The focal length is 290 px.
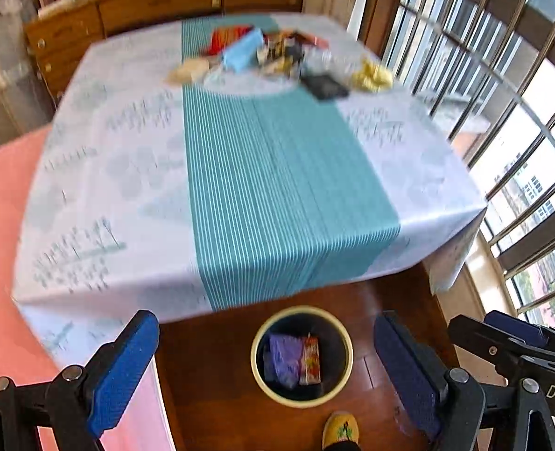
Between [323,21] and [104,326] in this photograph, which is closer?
[104,326]

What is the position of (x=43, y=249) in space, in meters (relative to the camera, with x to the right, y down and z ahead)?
(-0.273, 0.026, 0.254)

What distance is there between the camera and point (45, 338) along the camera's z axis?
25.1cm

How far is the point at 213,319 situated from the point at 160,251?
0.649 meters

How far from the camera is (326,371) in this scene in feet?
2.376

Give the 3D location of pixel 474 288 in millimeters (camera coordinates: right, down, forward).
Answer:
(564, 173, 667)

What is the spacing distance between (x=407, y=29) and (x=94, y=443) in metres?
1.295

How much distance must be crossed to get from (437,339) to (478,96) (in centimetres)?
81.9

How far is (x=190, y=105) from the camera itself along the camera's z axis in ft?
1.265

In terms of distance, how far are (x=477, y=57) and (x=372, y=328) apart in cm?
92.0

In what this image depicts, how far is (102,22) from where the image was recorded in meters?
0.755

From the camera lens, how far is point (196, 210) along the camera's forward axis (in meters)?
0.298

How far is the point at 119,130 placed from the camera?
0.354m

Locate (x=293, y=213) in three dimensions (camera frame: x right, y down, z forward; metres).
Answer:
(0.017, -0.013, 0.308)

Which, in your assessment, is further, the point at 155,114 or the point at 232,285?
the point at 155,114

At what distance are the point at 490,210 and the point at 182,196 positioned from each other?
87.5 centimetres

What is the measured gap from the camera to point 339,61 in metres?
0.495

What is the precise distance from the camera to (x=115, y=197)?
29.7 centimetres

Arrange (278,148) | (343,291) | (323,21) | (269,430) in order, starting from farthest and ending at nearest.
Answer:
1. (343,291)
2. (269,430)
3. (323,21)
4. (278,148)

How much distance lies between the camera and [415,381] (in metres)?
0.073

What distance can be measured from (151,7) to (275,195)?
105.6cm

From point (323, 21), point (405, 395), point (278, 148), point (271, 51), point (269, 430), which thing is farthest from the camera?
point (269, 430)

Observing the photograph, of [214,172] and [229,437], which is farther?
[229,437]
